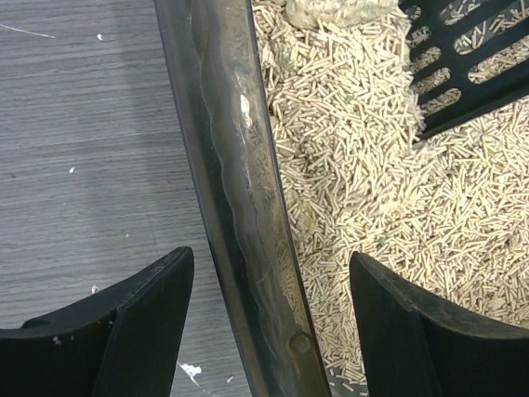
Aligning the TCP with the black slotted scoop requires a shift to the right.
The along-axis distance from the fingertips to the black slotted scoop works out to 106 millimeters.
